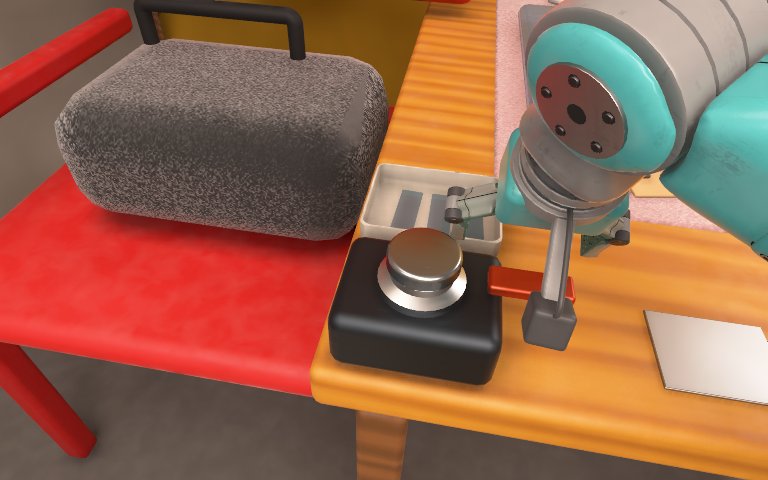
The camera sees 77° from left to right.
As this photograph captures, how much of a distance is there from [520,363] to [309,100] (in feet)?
1.665

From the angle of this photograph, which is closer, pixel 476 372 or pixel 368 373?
pixel 476 372

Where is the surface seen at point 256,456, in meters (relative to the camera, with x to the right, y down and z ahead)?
(-0.284, 0.483, 1.081)

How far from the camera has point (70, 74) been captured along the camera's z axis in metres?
1.507

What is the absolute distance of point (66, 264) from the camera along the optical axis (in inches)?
30.27

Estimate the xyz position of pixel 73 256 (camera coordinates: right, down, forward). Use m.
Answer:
(-0.501, 0.027, 0.782)

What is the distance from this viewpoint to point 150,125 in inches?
27.47

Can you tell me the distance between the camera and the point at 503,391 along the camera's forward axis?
0.377 metres

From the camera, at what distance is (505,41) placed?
88.6cm

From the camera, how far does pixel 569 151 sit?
0.225 meters

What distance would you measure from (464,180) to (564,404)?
26.6 centimetres

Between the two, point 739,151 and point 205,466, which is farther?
point 205,466

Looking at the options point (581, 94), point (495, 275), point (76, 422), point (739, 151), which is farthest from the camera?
point (76, 422)

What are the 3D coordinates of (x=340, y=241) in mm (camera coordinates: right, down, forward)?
(-74, 3, 827)

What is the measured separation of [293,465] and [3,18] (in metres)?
1.348

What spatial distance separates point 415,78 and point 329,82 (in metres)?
0.137

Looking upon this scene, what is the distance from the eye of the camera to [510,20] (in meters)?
0.967

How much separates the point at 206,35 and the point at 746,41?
2.076 meters

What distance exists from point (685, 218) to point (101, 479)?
1.189m

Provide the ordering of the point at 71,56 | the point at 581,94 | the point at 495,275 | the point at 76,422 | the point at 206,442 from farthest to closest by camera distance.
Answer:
the point at 206,442 > the point at 76,422 > the point at 71,56 > the point at 495,275 > the point at 581,94

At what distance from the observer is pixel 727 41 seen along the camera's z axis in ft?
0.513

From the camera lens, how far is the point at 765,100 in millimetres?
146

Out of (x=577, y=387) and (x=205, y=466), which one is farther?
(x=205, y=466)
